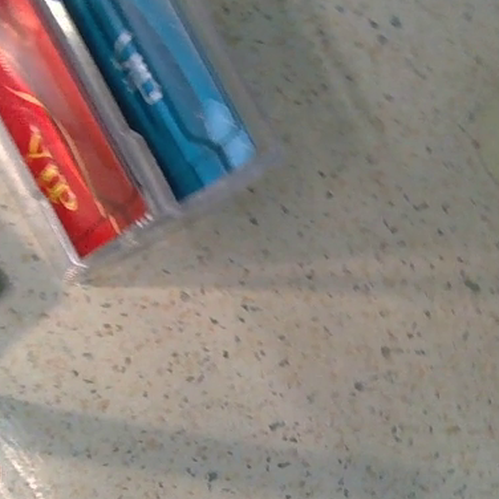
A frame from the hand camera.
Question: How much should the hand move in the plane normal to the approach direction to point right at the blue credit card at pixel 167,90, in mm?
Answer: Move 24 mm left and 49 mm up.

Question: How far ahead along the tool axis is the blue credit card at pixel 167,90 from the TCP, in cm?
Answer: Estimated 9 cm.

